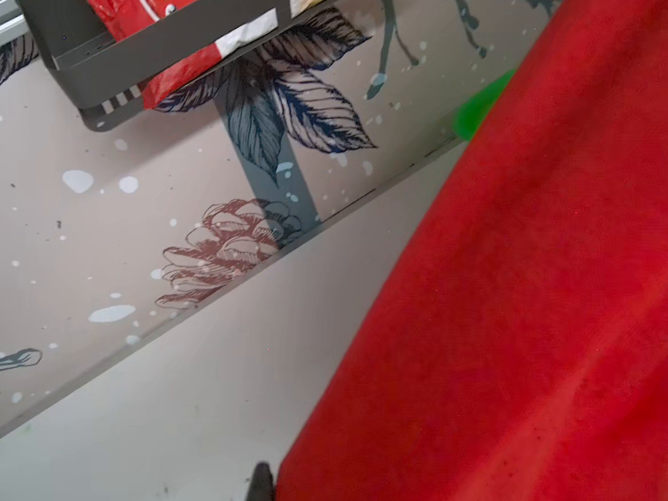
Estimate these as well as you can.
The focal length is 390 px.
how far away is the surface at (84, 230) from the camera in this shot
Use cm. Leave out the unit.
47.9
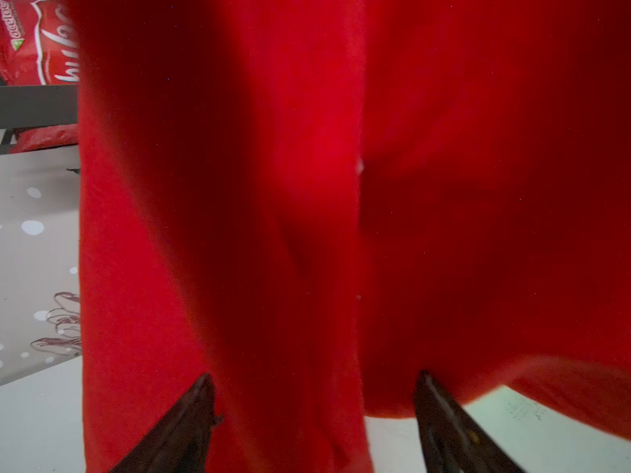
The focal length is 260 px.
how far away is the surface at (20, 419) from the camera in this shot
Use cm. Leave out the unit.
35.5
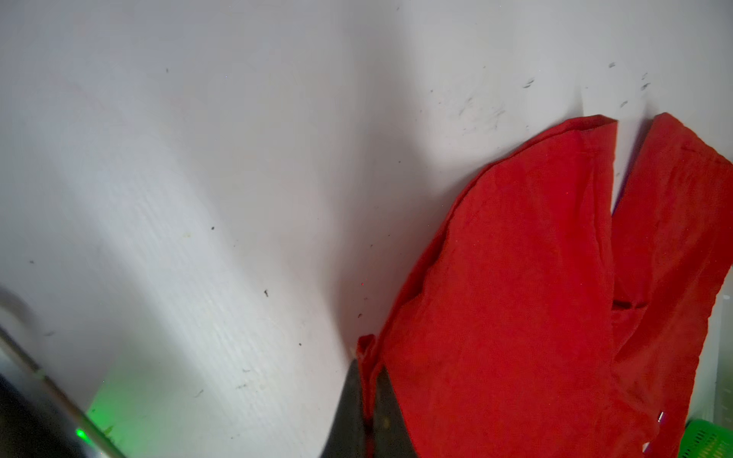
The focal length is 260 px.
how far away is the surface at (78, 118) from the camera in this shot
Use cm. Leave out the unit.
10.9
